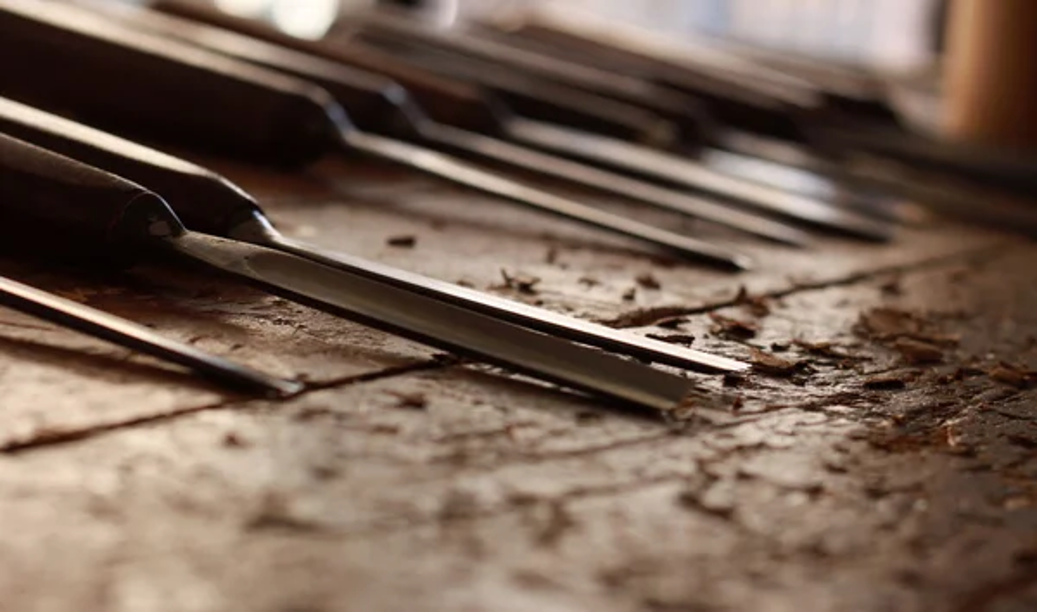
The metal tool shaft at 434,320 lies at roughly 0.41 meters from the camera.
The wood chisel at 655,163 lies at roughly 0.65 meters from the camera.
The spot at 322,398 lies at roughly 0.40 meters from the camera.
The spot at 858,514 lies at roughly 0.37 meters from the camera.
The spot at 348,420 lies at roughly 0.39 meters from the camera.
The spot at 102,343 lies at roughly 0.41 meters from the camera.
